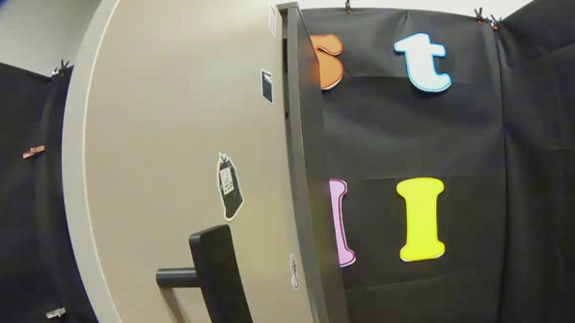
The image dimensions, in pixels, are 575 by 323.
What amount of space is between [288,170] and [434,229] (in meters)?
0.773

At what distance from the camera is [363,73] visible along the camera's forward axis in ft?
3.552

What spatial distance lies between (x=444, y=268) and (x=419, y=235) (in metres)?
0.180

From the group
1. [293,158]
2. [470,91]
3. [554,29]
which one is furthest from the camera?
[470,91]

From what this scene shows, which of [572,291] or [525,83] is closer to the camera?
[572,291]

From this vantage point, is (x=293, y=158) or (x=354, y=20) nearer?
(x=293, y=158)

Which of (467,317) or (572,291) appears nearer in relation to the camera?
(572,291)

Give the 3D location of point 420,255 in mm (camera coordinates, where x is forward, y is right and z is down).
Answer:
(982, 455, 371)

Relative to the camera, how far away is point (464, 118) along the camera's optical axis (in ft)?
3.397

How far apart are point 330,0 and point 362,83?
1.680ft

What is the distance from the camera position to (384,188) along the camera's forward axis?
102.3 cm

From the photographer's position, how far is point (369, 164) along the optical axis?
1.036 meters

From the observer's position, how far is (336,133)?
106.0cm

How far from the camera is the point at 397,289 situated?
3.198 feet

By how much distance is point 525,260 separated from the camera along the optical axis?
84.4 centimetres

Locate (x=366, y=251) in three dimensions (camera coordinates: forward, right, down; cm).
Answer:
(100.1, 25.9, 34.6)

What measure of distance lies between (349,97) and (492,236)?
2.613ft

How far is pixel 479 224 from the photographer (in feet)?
3.203

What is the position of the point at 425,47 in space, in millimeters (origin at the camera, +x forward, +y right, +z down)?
(1077, 486, -531)

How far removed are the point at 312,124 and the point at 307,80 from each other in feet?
0.305

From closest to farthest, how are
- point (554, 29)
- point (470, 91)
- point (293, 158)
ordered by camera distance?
1. point (293, 158)
2. point (554, 29)
3. point (470, 91)

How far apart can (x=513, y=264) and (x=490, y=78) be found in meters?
0.867

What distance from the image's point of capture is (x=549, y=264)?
0.729m
